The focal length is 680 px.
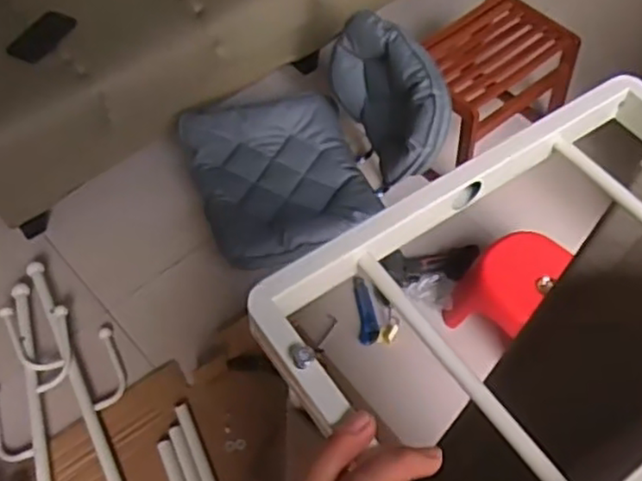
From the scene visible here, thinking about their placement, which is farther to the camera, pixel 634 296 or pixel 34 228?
pixel 34 228

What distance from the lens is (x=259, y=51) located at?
1.688 meters

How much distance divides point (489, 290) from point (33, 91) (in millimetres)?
1041

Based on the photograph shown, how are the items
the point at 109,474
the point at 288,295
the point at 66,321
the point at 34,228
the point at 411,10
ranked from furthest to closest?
the point at 411,10
the point at 34,228
the point at 66,321
the point at 109,474
the point at 288,295

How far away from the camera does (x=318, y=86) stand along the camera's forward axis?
2.010m

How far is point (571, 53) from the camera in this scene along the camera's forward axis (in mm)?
1664

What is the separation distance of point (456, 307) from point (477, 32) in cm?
78.0

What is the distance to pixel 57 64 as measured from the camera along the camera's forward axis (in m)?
1.452

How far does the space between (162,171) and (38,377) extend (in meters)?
0.530

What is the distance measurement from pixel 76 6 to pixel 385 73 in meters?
0.728

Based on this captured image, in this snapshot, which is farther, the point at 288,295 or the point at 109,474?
the point at 109,474

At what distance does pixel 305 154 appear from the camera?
1.684 metres

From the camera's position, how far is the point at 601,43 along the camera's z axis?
2452 millimetres

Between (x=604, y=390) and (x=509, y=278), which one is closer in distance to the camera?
(x=604, y=390)

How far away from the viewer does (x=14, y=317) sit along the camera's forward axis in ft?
4.751

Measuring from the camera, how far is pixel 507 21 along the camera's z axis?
1736 millimetres

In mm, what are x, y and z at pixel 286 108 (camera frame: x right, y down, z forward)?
(-87, -329, 1688)

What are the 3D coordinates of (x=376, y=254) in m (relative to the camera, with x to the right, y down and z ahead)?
(0.035, 0.009, 0.426)

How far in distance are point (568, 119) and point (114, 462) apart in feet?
3.684

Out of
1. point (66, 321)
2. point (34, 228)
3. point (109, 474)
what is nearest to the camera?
point (109, 474)

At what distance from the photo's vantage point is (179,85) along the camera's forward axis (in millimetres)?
1561

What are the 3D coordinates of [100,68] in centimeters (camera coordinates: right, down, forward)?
(-46.9, -36.6, 144.7)

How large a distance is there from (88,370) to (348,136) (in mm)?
858
